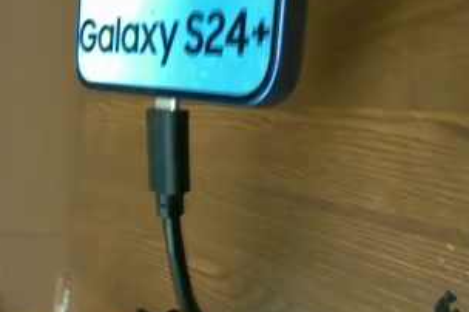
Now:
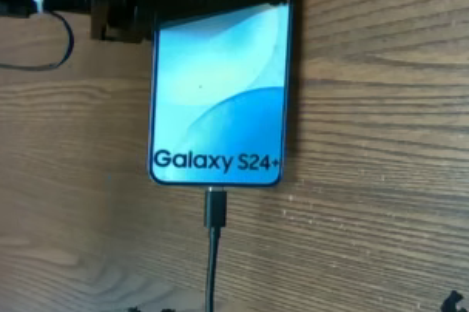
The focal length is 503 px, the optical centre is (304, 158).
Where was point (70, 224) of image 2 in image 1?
[219, 239]
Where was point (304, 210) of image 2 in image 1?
[464, 262]
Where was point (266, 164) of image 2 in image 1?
moved
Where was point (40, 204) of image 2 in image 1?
[194, 216]
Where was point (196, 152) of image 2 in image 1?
moved
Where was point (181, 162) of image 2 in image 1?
moved
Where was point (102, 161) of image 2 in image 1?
[258, 185]
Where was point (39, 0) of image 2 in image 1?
moved
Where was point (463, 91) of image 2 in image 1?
out of view
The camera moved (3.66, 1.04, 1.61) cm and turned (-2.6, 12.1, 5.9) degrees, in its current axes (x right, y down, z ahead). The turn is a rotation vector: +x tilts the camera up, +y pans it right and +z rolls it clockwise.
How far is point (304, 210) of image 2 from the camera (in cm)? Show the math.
In image 1: (464, 262)
Lens distortion: small
Without the rotation = (464, 262) rotated by (2.6, -12.1, -5.9) degrees = (360, 224)
Disparity in x = 360 - 304 = 56 px
Pixels from centre = 360 - 304 = 56 px
Depth = (focal length * move right - pixels from centre * move ahead) / disparity = (503 * 3.66 - 56 * 1.61) / 56 = (1840.98 - 90.16) / 56 = 1750.82 / 56 = 31.3 cm
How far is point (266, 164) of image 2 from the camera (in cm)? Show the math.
In image 1: it moved, so can't triangulate
Depth by eye ≈ 28.4 cm
